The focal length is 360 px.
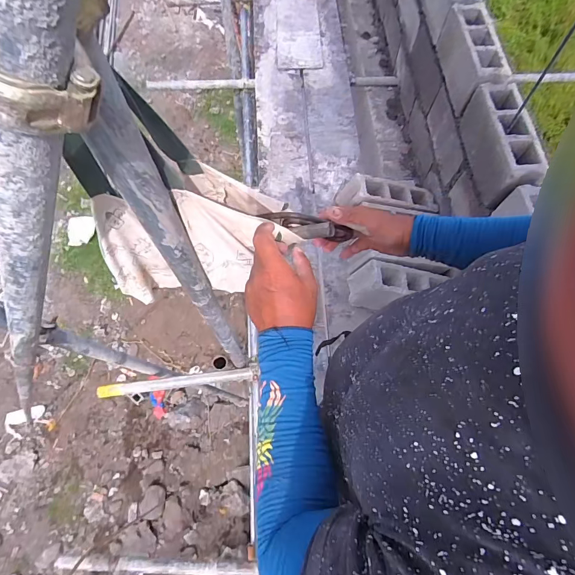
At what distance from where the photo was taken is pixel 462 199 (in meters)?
1.425

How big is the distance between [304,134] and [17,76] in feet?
6.033

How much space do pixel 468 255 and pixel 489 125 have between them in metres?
1.028

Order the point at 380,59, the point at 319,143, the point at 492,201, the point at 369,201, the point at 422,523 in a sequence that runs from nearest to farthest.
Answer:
the point at 422,523 < the point at 492,201 < the point at 369,201 < the point at 319,143 < the point at 380,59

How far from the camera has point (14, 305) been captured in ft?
1.626

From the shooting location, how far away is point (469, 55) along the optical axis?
143.5 centimetres

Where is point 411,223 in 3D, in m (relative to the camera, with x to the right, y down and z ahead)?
(0.173, -0.090, 0.510)

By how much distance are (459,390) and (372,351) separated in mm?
150

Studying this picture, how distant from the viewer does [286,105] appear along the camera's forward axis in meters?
1.968

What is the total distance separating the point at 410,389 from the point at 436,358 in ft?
0.096

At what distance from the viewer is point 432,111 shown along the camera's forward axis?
1638 mm

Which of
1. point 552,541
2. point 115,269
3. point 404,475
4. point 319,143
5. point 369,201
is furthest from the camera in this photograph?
point 319,143

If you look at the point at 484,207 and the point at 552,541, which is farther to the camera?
the point at 484,207

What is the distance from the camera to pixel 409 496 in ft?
0.639

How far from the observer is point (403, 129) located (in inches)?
79.53

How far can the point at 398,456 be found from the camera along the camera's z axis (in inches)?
8.51

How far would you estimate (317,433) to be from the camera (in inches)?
15.26

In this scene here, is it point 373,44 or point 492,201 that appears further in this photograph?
point 373,44

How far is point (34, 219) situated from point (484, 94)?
1471 millimetres

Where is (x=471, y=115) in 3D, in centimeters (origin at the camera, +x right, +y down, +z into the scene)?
(68.9, -64.3, 136.7)

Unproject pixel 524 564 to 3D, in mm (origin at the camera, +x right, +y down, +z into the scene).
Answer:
(91, 107, 140)

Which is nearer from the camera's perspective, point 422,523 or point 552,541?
point 552,541

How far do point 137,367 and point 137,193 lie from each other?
3.795ft
